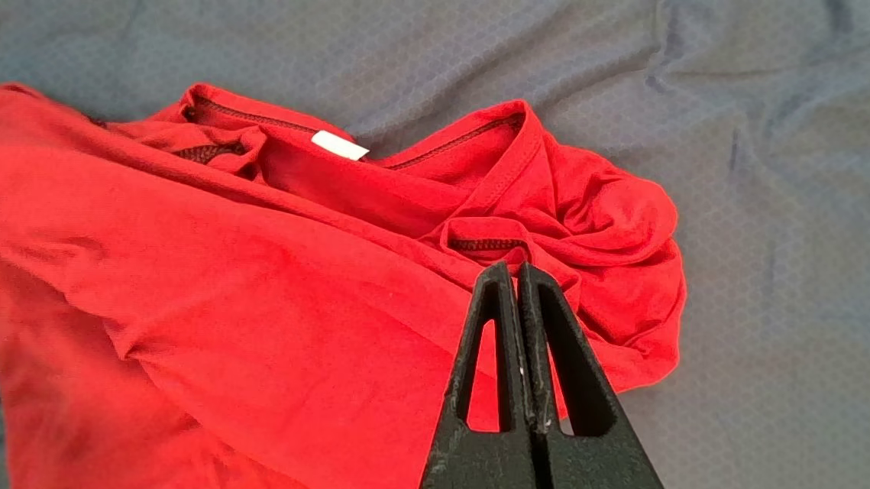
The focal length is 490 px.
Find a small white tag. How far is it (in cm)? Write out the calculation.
Pixel: (328, 140)
Opposite edges: (313, 134), (362, 156)
Apparent size = √((362 − 313)² + (156 − 134)²) = 54 px
True size ≈ 3.0 cm
Depth = focal length × true size ÷ apparent size = 490 × 3.0 ÷ 54 = 27.2 cm
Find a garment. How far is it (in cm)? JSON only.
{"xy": [232, 270], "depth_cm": 24.0}
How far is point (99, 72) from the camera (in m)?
0.31
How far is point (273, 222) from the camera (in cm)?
23.5
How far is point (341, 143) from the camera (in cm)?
28.5
